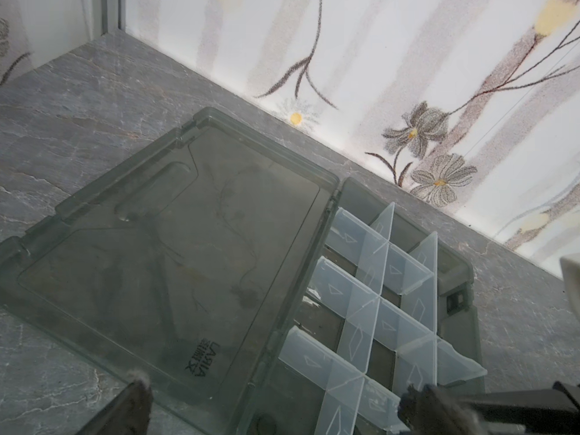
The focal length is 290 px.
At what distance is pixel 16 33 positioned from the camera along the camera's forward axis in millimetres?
329

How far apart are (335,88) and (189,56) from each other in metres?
0.236

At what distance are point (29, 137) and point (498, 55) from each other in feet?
1.832

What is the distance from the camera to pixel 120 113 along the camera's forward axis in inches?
13.26

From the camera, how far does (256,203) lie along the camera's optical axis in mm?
347

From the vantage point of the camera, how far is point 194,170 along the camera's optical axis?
0.335m

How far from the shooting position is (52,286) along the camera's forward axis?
0.672 ft

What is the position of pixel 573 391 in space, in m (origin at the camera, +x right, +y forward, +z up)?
(0.142, 0.148, -0.082)

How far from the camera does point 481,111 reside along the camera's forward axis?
0.463m

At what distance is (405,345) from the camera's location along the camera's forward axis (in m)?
0.287

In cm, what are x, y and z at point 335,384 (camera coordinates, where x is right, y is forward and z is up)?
(3.5, 22.6, -12.2)

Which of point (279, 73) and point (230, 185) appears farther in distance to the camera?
point (279, 73)

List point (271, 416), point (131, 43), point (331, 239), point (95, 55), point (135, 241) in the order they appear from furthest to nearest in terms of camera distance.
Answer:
point (131, 43), point (95, 55), point (331, 239), point (135, 241), point (271, 416)

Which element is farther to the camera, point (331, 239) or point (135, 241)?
point (331, 239)

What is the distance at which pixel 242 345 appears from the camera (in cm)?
24.3

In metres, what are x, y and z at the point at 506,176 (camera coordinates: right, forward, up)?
(0.374, 0.525, 0.065)

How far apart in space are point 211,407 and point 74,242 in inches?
6.30

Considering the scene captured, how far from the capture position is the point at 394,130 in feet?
1.638

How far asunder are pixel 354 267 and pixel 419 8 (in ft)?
1.051

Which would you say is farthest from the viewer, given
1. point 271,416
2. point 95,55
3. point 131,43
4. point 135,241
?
point 131,43

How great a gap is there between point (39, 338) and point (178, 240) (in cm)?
12.0

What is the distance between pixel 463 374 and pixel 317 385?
0.494ft

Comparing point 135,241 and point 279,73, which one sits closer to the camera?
point 135,241
